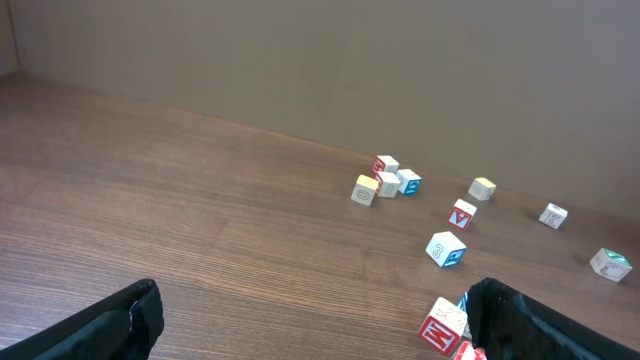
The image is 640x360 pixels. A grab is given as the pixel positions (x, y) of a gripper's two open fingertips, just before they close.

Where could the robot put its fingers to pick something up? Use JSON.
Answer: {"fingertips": [[347, 188], [379, 201]]}

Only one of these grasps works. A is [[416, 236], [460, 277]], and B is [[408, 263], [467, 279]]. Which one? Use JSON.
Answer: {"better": "A", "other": "misses"}

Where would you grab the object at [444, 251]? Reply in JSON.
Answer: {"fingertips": [[415, 247], [470, 262]]}

